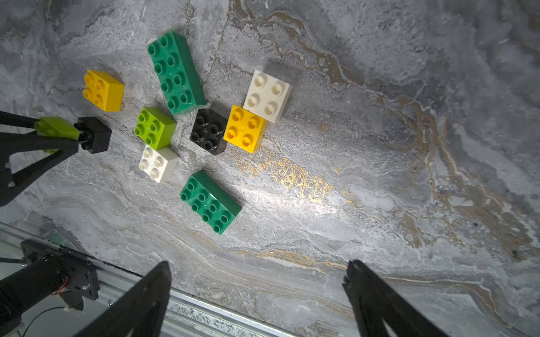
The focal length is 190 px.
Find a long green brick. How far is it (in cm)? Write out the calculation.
Location: (169, 53)
Edges: (158, 78), (194, 66)
Size in the image = √((194 - 158)² + (78 - 66)²) = 38 px
Real size ≈ 3.7 cm
Distance = focal length · real size / size in the image = 190 · 3.7 / 38 = 18.5 cm
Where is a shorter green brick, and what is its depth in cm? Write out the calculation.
Location: (209, 200)
Edges: (187, 181), (231, 222)
Size in the image = √((231 - 187)² + (222 - 181)²) = 60 px
Real size ≈ 6.1 cm
Distance = focal length · real size / size in the image = 190 · 6.1 / 60 = 19.3 cm
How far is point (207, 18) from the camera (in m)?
0.18
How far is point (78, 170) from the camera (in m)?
0.28
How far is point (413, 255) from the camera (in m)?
0.17
